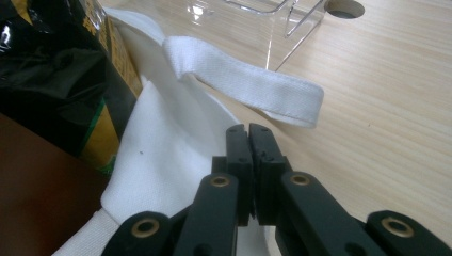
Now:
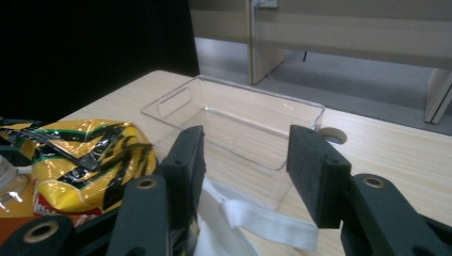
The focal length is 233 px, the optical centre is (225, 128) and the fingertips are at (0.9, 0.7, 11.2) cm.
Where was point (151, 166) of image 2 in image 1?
out of view
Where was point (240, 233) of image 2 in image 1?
[195, 86]
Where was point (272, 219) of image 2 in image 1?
[253, 74]
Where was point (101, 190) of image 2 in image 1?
out of view
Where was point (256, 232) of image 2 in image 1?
[223, 89]
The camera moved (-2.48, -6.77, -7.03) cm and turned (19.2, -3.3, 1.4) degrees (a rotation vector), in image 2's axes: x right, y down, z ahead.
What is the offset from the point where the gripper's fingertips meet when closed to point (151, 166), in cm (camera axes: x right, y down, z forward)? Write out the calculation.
In image 1: out of view, so can't triangulate
Estimated depth ~ 15.2 cm
Right of the camera = (x - centre x) * depth / focal length = (151 - 225) * 15.2 / 233 = -4.8 cm
Down from the camera = (y - centre y) * depth / focal length = (166 - 128) * 15.2 / 233 = 2.5 cm
From the fingertips = (right, down, depth) - fingertips = (-4.8, 2.5, 15.2) - (0.9, 0.7, 11.2) = (-5.7, 1.8, 4.0) cm
If I closed now, would that point be between the fingertips? no
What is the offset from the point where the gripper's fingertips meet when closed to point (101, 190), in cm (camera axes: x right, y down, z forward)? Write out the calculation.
In image 1: out of view, so can't triangulate
Estimated depth ~ 14.1 cm
Right of the camera = (x - centre x) * depth / focal length = (101 - 225) * 14.1 / 233 = -7.5 cm
Down from the camera = (y - centre y) * depth / focal length = (190 - 128) * 14.1 / 233 = 3.8 cm
From the fingertips = (right, down, depth) - fingertips = (-7.5, 3.8, 14.1) - (0.9, 0.7, 11.2) = (-8.4, 3.1, 2.9) cm
If I closed now, would that point be between the fingertips? no
